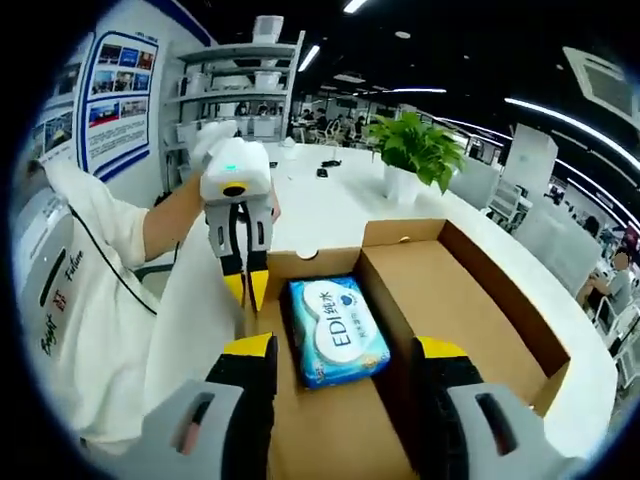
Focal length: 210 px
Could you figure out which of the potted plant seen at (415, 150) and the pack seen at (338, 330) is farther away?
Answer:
The potted plant
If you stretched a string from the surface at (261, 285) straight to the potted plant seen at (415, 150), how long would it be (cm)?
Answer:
60.6 cm
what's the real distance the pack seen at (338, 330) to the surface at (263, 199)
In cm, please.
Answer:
16.3 cm
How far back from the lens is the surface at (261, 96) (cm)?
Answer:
185.1 cm
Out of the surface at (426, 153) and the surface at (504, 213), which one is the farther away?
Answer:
The surface at (504, 213)
